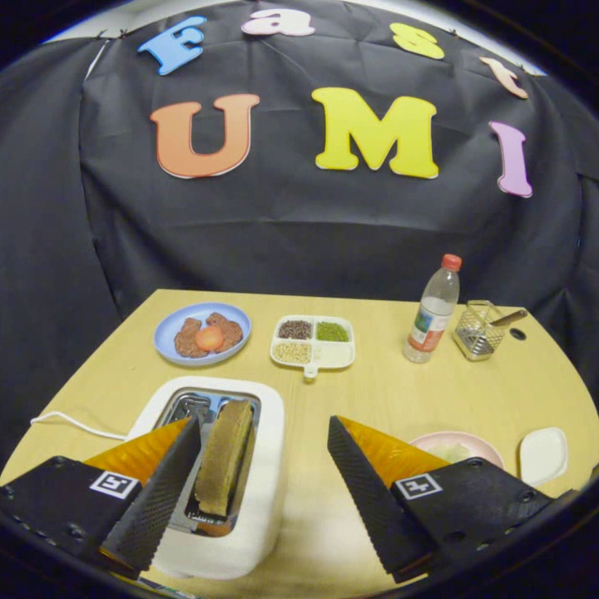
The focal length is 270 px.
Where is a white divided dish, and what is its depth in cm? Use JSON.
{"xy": [332, 354], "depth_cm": 47.7}
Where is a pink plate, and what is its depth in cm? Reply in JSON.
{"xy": [443, 438], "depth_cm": 27.0}
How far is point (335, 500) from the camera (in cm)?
23.0
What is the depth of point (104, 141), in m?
0.510
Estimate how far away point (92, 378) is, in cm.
40.2
